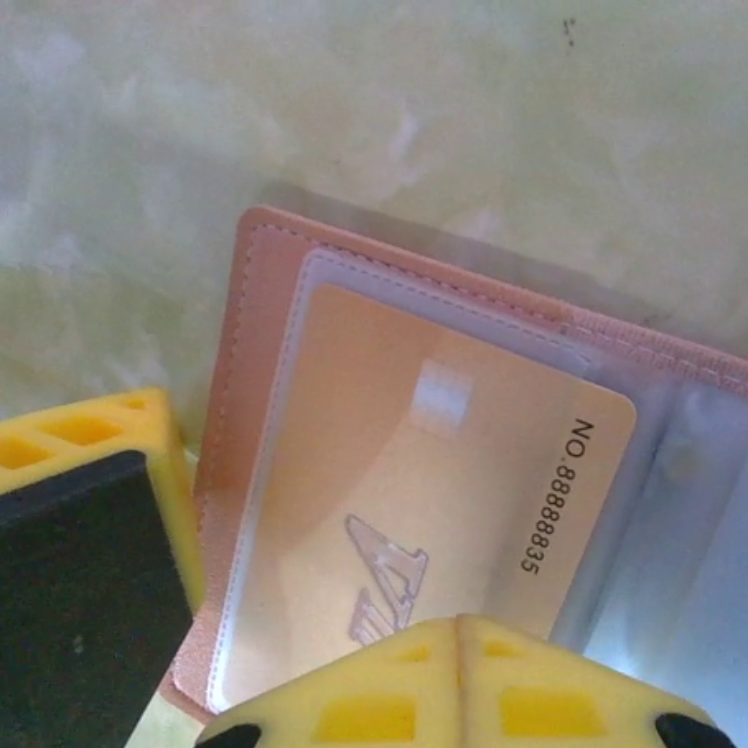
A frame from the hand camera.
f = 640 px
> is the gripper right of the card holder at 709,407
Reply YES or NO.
NO
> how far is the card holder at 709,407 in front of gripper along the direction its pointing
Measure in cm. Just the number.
1.2
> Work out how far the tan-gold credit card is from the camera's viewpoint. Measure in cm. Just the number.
10.0
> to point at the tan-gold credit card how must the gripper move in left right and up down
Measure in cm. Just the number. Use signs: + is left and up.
+0.2, +2.0
